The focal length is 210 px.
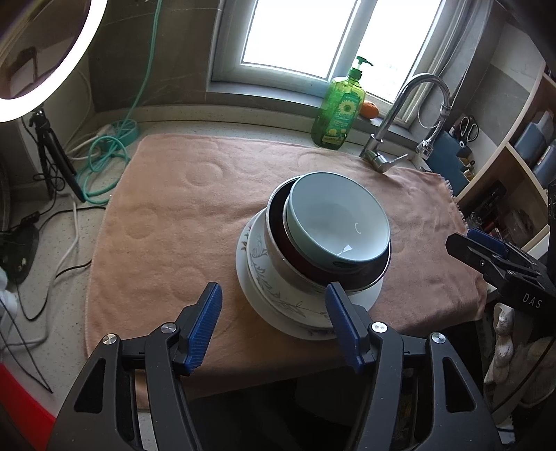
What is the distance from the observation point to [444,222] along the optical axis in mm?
466

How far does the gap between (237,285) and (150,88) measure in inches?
21.57

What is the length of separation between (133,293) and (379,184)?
21.03 inches

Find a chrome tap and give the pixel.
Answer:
(389,119)

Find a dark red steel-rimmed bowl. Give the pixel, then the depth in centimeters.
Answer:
(278, 222), 19.7 centimeters

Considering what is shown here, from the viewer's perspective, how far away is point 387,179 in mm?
484

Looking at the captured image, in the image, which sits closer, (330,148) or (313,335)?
(313,335)

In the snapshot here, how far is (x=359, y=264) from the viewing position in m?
0.170

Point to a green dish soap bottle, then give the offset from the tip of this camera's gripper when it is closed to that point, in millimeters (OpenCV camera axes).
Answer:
[338,104], offset (158, -345, 313)

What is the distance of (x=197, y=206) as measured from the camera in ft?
1.011

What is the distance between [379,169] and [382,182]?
0.037 metres

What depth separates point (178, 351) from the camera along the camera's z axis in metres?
0.065

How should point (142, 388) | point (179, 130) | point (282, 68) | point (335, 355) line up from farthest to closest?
point (282, 68), point (179, 130), point (335, 355), point (142, 388)

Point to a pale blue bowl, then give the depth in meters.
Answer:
(338, 217), 0.231 meters

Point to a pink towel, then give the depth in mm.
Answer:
(174, 222), 286 mm

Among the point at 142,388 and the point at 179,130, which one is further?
the point at 179,130

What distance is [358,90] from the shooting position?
0.411m

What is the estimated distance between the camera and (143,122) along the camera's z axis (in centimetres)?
46.5

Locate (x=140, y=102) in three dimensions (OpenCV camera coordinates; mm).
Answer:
(-369, -355, 426)

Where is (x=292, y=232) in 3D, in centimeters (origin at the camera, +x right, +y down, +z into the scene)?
(1.5, 0.2, 17.9)

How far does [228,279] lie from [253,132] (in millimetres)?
419

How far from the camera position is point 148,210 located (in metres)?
0.284
